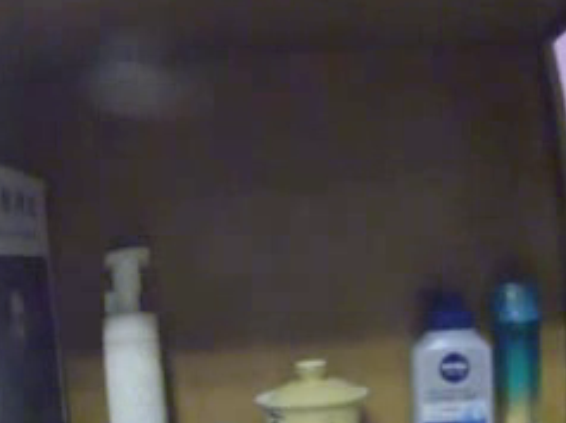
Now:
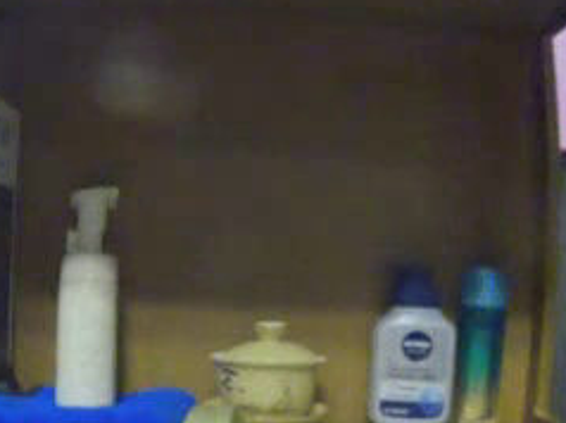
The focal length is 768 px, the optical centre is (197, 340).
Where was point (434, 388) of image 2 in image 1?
[475, 406]
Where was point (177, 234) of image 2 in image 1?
[212, 280]
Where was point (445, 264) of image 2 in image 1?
[475, 284]
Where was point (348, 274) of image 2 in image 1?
[382, 302]
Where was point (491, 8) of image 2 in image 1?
[490, 23]
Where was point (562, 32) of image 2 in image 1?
[562, 37]
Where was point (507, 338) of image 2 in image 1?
[543, 347]
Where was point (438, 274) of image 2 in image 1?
[468, 294]
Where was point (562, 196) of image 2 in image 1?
out of view
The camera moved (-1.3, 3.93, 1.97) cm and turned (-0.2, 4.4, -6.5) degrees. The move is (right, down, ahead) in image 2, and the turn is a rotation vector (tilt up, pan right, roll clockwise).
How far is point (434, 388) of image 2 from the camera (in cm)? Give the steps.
Match in image 1: (475, 406)
Lens distortion: too large to triangulate
Depth by eye ≈ 54.8 cm
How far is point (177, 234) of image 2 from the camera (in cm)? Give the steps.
Match in image 1: (212, 280)
Lens distortion: too large to triangulate
Depth by eye ≈ 59.1 cm
